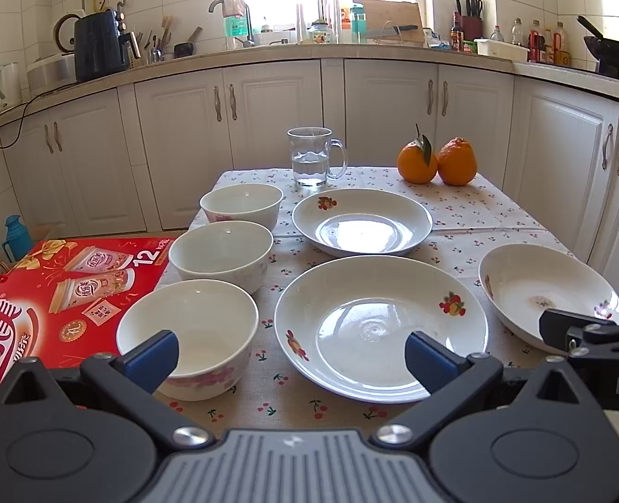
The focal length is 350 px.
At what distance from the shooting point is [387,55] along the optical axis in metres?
1.125

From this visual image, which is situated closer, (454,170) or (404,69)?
(454,170)

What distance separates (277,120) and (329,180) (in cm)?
74.9

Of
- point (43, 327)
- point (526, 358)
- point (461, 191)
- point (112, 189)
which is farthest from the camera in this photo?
point (112, 189)

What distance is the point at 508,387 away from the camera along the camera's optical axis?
3.08 inches

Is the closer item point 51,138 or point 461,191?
point 461,191

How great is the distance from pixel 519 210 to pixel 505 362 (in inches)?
15.11

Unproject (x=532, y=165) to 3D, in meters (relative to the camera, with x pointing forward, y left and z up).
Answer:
(1.191, -0.924, 0.353)

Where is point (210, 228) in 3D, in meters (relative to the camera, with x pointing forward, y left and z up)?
(0.388, 0.113, 0.026)

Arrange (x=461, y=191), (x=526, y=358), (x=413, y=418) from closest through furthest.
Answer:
(x=413, y=418)
(x=526, y=358)
(x=461, y=191)

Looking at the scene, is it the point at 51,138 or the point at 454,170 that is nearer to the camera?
the point at 454,170

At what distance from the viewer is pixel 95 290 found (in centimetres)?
41.2

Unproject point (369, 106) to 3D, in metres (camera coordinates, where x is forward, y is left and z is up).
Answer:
(1.265, -0.240, 0.568)

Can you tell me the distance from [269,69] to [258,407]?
4.064 feet

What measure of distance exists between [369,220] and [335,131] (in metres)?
0.927

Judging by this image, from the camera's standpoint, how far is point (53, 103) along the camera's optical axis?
1.115m

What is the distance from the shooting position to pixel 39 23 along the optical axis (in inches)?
46.23

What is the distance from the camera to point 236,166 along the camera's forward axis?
1.372m

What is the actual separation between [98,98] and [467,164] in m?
1.395

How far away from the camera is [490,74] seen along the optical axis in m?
1.174

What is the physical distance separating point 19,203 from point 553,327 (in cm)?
209.7

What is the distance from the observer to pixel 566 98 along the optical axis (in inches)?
34.74

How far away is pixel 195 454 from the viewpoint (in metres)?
0.053
